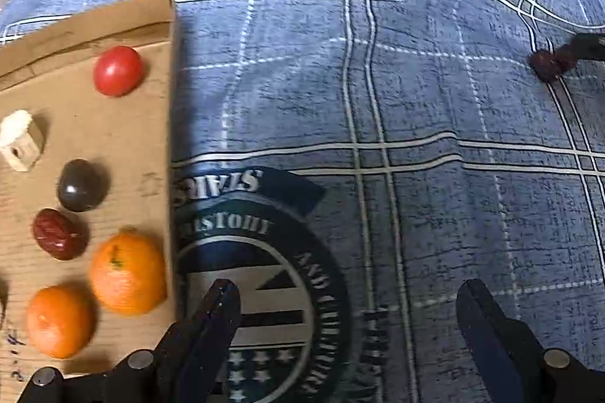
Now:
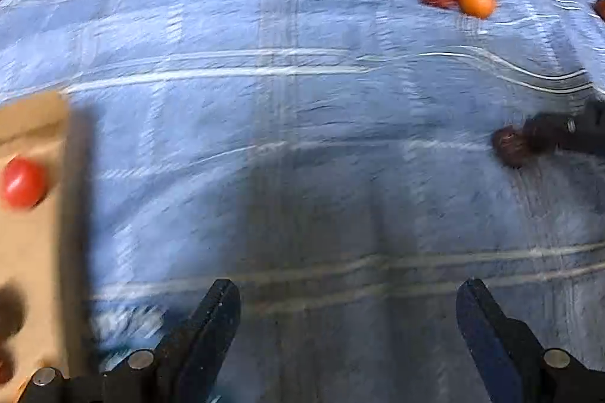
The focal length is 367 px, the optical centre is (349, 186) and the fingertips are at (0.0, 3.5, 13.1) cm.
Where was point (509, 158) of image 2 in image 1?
[547, 76]
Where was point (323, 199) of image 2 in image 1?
[401, 90]
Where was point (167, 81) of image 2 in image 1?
out of view
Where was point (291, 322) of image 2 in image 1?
[378, 185]
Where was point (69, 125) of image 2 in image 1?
[172, 22]
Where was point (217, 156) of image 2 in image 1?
[310, 54]
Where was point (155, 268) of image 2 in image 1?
[254, 139]
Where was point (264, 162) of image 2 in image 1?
[350, 60]
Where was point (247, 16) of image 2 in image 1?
out of view
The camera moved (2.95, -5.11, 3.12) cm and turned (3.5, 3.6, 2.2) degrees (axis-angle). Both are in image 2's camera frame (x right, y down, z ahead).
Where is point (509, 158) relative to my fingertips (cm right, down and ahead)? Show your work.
In image 1: (547, 76)
Lens distortion: too large to triangulate
Depth ≈ 20.8 cm
Right of the camera ≈ 9.8 cm
Down from the camera ≈ -1.7 cm
From the fingertips = (right, down, depth) - fingertips = (9.8, -1.7, 20.8) - (0.0, 3.5, 13.1) = (9.8, -5.2, 7.7) cm
If I closed now, would that point be between the fingertips? no
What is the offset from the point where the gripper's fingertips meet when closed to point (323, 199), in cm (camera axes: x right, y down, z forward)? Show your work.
In image 1: (401, 90)
Lens distortion: small
Without the rotation = (401, 90) rotated by (-3.5, -3.6, -2.2) degrees = (374, 113)
Disparity in y = 113 - 199 = -86 px
Pixels from centre = 113 - 186 = -73 px
Depth = (focal length · move down - pixels from centre · move ahead) / disparity = (367 · (-5.11) - (-73) · 3.12) / (-86) = (-1875.37 - (-227.76)) / (-86) = -1647.61 / (-86) = 19.2 cm
Right of the camera = (x - centre x) · depth / focal length = (323 - 349) · 19.2 / 367 = -1.4 cm
Down from the camera = (y - centre y) · depth / focal length = (199 - 186) · 19.2 / 367 = 0.7 cm
From the fingertips = (right, down, depth) - fingertips = (-1.4, 0.7, 19.2) - (0.0, 3.5, 13.1) = (-1.4, -2.8, 6.1) cm
If I closed now, would that point be between the fingertips? no
